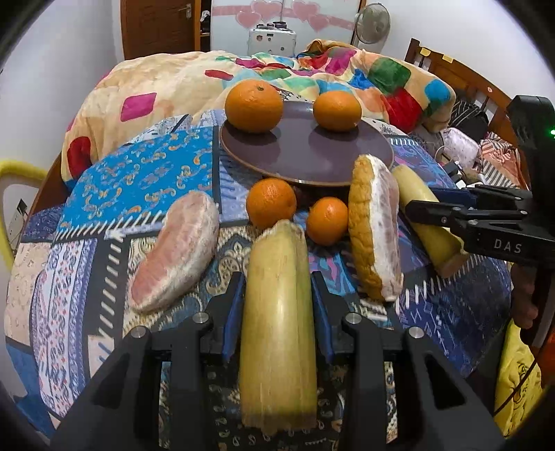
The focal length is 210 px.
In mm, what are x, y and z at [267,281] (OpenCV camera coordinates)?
(-5, 27, 97)

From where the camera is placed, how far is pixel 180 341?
6.1 cm

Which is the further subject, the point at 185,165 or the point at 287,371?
the point at 185,165

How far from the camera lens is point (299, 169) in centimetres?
19.9

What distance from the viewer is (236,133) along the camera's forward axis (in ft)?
0.724

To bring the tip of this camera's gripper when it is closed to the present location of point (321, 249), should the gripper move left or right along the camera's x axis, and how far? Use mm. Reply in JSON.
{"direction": "right", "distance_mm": 31}

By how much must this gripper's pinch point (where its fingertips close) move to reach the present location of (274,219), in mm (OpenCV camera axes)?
(-2, -37, 10)

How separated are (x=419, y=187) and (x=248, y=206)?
15.1 centimetres

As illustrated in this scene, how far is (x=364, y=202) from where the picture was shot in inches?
5.05

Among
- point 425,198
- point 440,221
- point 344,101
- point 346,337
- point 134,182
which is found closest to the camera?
point 346,337

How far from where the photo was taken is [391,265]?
4.74 inches

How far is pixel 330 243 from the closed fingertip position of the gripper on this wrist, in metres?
0.043

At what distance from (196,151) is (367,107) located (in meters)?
0.489

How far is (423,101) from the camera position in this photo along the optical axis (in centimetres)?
45.0

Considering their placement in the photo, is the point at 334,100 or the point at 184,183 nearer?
the point at 184,183

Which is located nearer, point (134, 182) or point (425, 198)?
point (425, 198)

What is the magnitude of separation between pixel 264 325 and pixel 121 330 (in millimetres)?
101

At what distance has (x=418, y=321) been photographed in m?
0.116

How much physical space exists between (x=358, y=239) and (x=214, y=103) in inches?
15.82

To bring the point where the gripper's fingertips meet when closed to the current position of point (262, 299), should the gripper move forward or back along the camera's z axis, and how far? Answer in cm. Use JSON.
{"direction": "back", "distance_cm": 3.8}

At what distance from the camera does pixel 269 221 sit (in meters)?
0.142

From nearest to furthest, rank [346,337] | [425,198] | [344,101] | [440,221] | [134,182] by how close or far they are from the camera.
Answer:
[346,337] < [440,221] < [425,198] < [134,182] < [344,101]

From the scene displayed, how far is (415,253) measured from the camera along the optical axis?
15.4cm

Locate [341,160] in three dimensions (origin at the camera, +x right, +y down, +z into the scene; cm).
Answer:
(6.8, -6.8, 21.6)

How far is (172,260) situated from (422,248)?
0.197m

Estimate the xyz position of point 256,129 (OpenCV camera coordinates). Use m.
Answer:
(-0.024, -0.103, 0.217)

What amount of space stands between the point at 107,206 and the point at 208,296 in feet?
0.478
